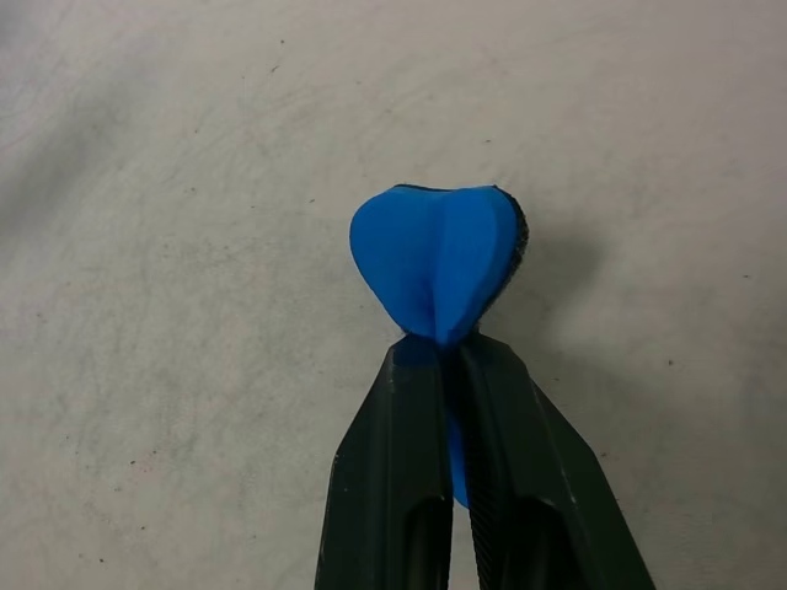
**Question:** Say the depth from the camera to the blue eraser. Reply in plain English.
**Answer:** Maybe 0.092 meters.

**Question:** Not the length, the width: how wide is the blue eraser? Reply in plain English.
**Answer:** Looks like 0.031 meters.

